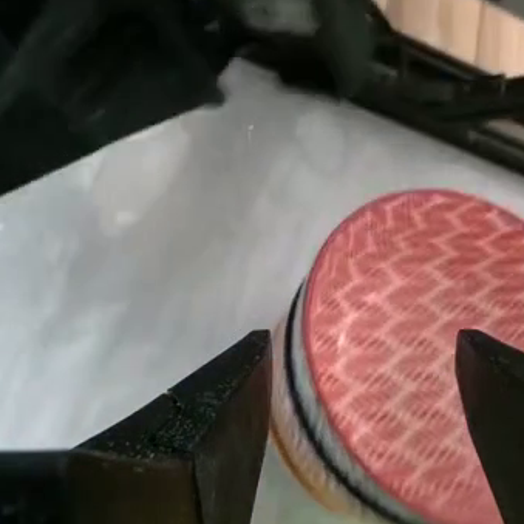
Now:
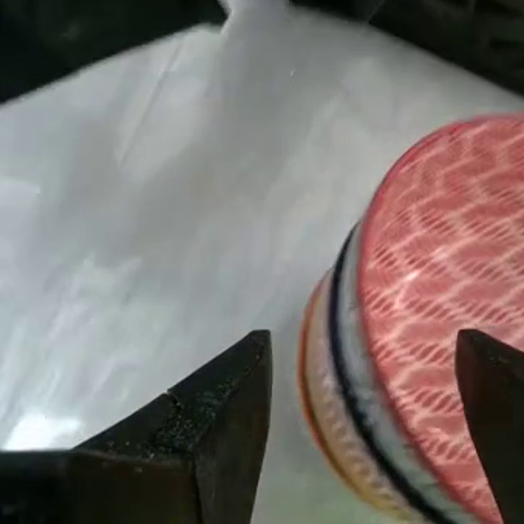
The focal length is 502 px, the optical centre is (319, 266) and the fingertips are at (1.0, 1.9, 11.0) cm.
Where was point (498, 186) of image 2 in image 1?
[418, 241]
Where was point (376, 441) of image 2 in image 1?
[326, 454]
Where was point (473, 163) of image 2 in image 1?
[396, 224]
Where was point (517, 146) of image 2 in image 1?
[430, 210]
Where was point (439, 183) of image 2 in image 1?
[370, 240]
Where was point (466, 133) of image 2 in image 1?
[387, 205]
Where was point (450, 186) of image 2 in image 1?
[380, 242]
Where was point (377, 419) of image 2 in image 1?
[324, 436]
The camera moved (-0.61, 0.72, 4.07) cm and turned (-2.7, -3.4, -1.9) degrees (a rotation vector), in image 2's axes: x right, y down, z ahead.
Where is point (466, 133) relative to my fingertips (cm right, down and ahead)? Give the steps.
In image 1: (387, 205)
Lens distortion: small
Corrected for the turn = (387, 205) rotated by (2.7, 3.4, 1.9) degrees = (421, 183)
Shift in y = 183 - 133 = 50 px
Pixels from centre = 183 - 266 = -83 px
Depth = (focal length * move down - pixels from centre * move ahead) / shift = (502 * 0.72 - (-83) * 4.07) / 50 = (361.44 - (-337.81)) / 50 = 699.25 / 50 = 14.0 cm
Right of the camera = (x - centre x) * depth / focal length = (466 - 319) * 14.0 / 502 = 4.1 cm
Down from the camera = (y - centre y) * depth / focal length = (133 - 266) * 14.0 / 502 = -3.7 cm
From the fingertips = (right, down, depth) - fingertips = (4.1, -3.7, 14.0) - (1.0, 1.9, 11.0) = (3.1, -5.6, 3.0) cm
Between the fingers? no
